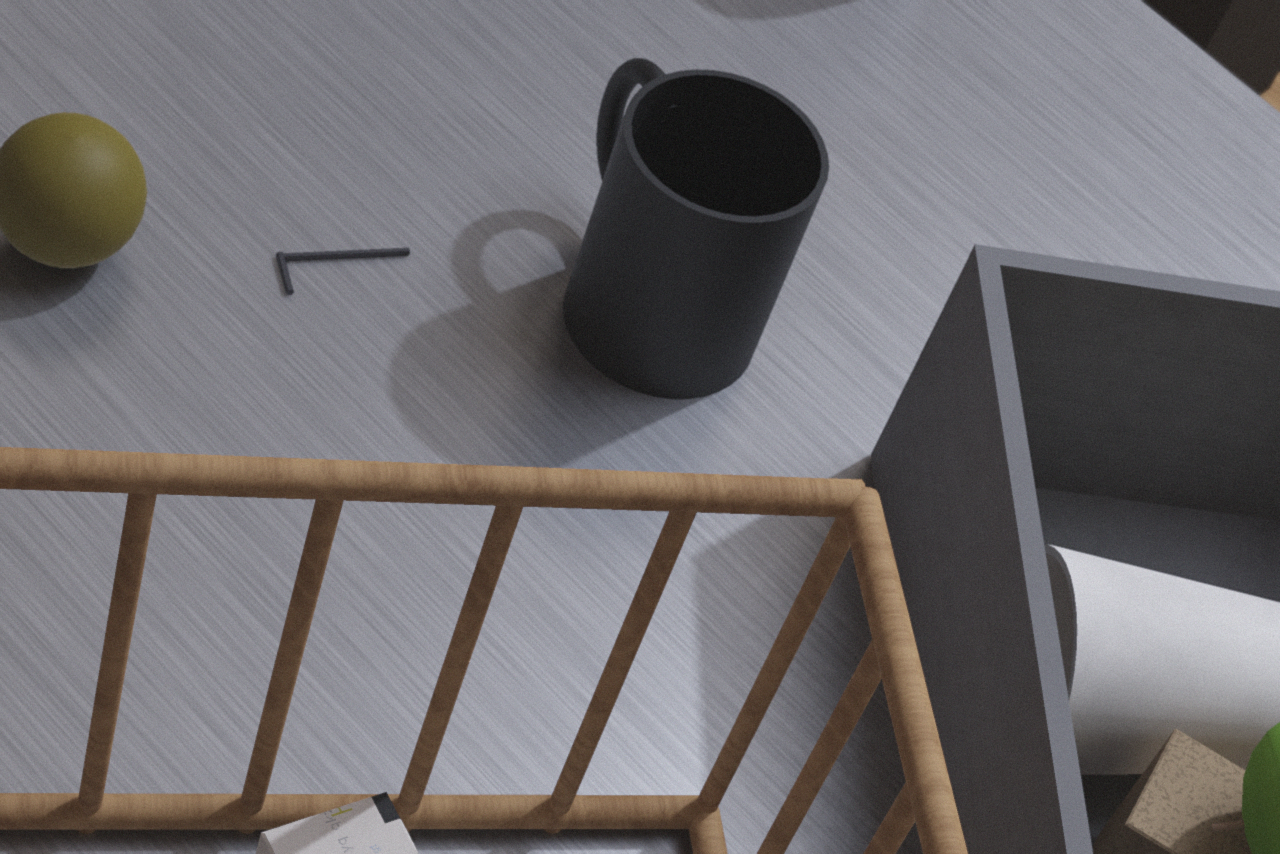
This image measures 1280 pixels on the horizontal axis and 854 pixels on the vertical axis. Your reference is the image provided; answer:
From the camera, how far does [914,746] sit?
715mm

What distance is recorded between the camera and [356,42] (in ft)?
3.639

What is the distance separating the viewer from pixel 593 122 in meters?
1.114

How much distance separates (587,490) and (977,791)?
203 mm

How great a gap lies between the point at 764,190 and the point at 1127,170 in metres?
0.226

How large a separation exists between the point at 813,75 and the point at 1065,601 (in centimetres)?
30.6

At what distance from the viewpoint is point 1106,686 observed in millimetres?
897

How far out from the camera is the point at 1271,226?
1.178 m

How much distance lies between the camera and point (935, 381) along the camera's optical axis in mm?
967

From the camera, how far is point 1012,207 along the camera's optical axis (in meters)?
1.144

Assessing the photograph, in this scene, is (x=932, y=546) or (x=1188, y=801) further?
(x=932, y=546)

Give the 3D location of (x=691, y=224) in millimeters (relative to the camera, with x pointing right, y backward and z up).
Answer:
(18, -956, 72)

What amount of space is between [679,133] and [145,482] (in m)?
0.365

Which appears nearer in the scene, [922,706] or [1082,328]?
[922,706]

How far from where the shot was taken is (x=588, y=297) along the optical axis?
3.323 ft

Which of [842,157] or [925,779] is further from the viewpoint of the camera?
[842,157]

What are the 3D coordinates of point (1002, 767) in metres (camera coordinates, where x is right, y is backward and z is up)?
(0.115, -0.849, -0.108)
